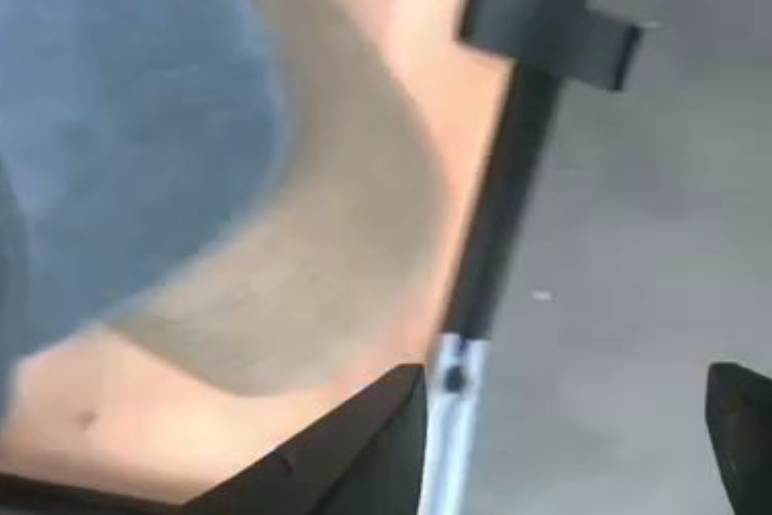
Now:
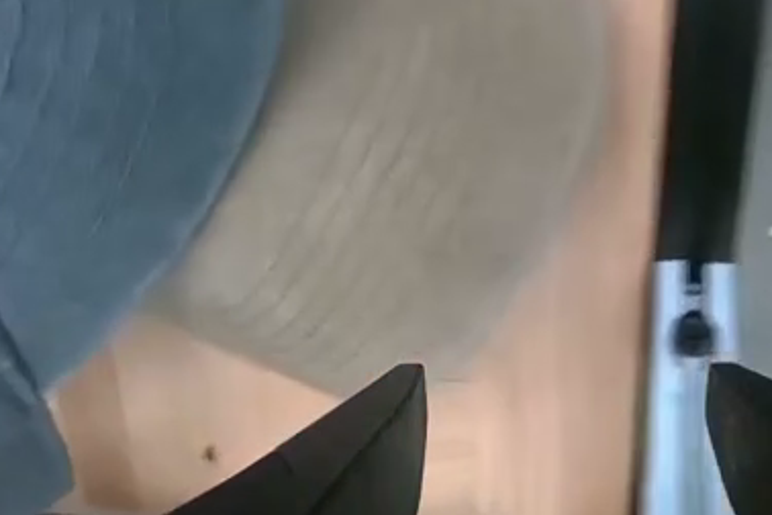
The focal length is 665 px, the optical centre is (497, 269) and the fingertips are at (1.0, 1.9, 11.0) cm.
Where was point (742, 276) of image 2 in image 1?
[493, 346]
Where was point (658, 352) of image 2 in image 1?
[433, 387]
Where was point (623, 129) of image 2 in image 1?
[438, 251]
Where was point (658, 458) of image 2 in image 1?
[424, 451]
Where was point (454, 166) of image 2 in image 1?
[345, 267]
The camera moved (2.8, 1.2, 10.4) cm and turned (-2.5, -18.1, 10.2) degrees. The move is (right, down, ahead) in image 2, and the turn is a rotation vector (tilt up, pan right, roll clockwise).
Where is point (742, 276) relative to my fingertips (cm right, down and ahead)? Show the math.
Same point in image 1: (493, 346)
Lens distortion: small, but there's too little parallax to triangulate reliably
Depth ~ 15.9 cm
Right of the camera = (x - centre x) * depth / focal length = (742 - 497) * 15.9 / 665 = 5.9 cm
Down from the camera = (y - centre y) * depth / focal length = (276 - 269) * 15.9 / 665 = 0.2 cm
From the fingertips = (right, down, depth) - fingertips = (5.9, 0.2, 15.9) - (1.0, 1.9, 11.0) = (4.9, -1.7, 4.9) cm
Between the fingers? no
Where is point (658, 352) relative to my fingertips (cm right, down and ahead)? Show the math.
Same point in image 1: (433, 387)
Lens distortion: small
Corrected for the turn = (433, 387) rotated by (2.5, 18.1, -10.2) degrees = (664, 350)
Shift in x = 664 - 658 = 6 px, too small to triangulate
Depth ~ 15.7 cm
Right of the camera = (x - centre x) * depth / focal length = (658 - 497) * 15.7 / 665 = 3.8 cm
Down from the camera = (y - centre y) * depth / focal length = (352 - 269) * 15.7 / 665 = 2.0 cm
From the fingertips = (right, down, depth) - fingertips = (3.8, 2.0, 15.7) - (1.0, 1.9, 11.0) = (2.8, 0.1, 4.7) cm
Between the fingers? no
